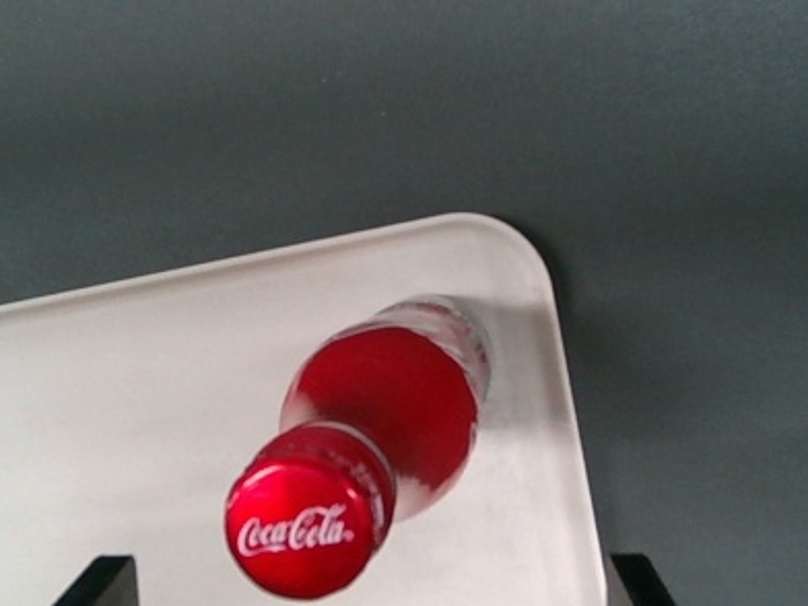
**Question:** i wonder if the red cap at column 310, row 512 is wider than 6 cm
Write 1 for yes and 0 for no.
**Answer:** 0

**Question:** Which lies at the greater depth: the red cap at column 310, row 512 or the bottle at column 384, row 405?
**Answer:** the bottle

